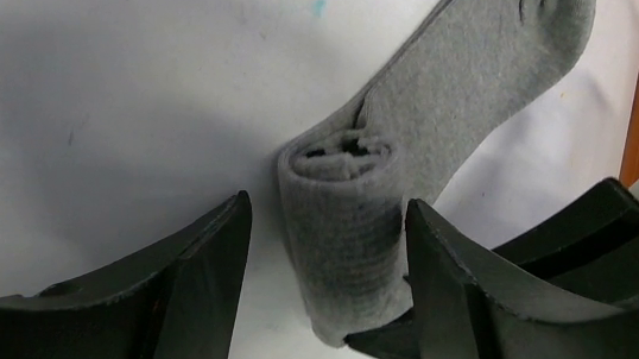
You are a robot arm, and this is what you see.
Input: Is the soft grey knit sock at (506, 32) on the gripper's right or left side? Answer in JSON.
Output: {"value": "right"}
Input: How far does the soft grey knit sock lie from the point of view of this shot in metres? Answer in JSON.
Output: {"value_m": 0.217}
